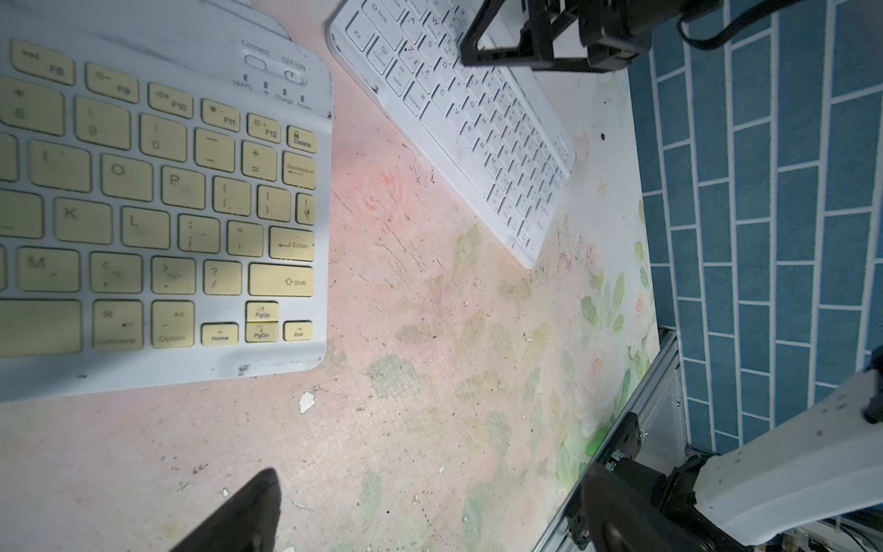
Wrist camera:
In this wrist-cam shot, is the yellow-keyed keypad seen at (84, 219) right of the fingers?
nope
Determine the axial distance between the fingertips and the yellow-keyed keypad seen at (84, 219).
Around 1.9 in to go.
